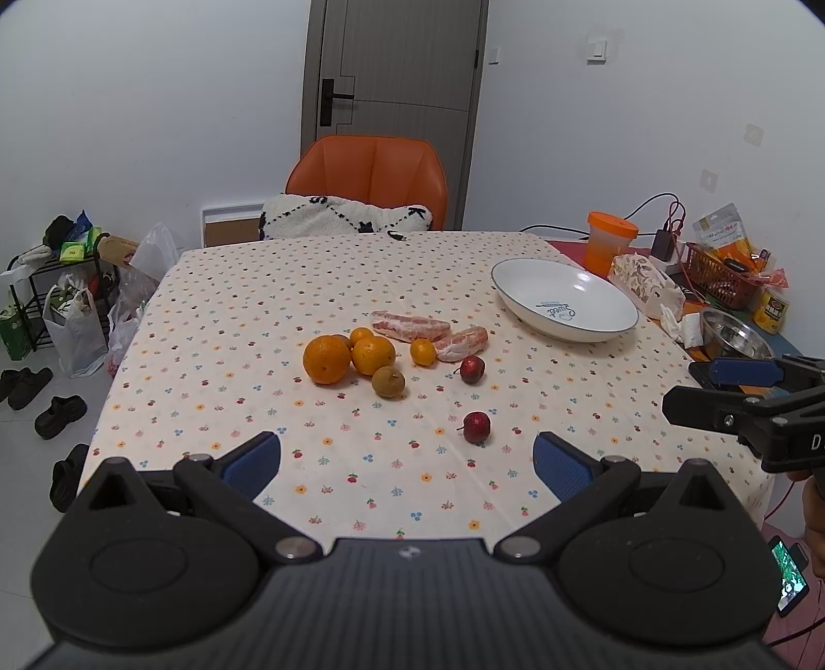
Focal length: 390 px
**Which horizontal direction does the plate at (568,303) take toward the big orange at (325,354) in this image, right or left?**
Left.

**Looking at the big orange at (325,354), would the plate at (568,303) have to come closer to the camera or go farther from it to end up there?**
Closer.

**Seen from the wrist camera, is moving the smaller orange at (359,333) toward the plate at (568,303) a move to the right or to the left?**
Right.

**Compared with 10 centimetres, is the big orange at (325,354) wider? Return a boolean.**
False

